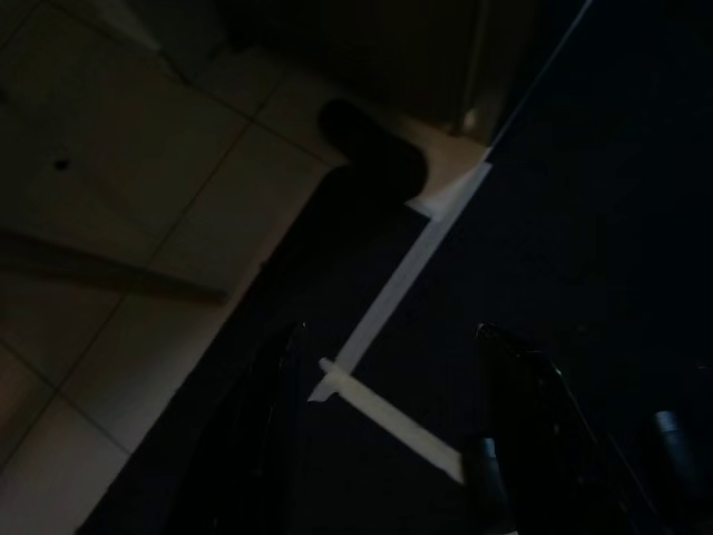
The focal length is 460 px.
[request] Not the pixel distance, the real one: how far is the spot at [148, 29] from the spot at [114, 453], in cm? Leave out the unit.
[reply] 58.8
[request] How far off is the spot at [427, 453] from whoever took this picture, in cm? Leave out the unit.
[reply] 55.3
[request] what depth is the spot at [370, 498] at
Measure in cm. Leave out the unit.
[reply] 54.9
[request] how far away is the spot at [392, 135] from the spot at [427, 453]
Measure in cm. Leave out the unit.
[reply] 42.2
